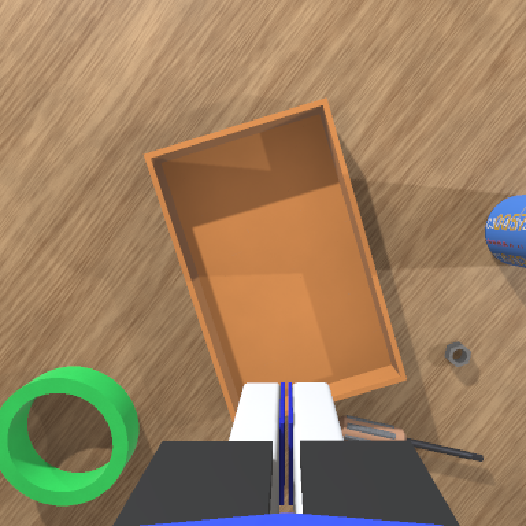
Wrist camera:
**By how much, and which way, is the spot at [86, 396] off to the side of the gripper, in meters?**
The side-to-side move that centers the gripper on the spot at [86, 396] is 0.144m to the left.

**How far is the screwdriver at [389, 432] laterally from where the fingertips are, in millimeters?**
I need to move sideways to line up with the screwdriver at [389, 432], and the move is 78mm to the right.

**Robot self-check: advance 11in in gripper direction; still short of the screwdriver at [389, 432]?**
nope

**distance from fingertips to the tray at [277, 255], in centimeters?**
Measured from the fingertips, the tray at [277, 255] is 20.1cm away.

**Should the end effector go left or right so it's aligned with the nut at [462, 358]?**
From the hand's current position, the nut at [462, 358] is to the right.

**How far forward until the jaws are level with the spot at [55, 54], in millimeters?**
Measured along the approach axis, the fingertips are short of the spot at [55, 54] by 196mm.

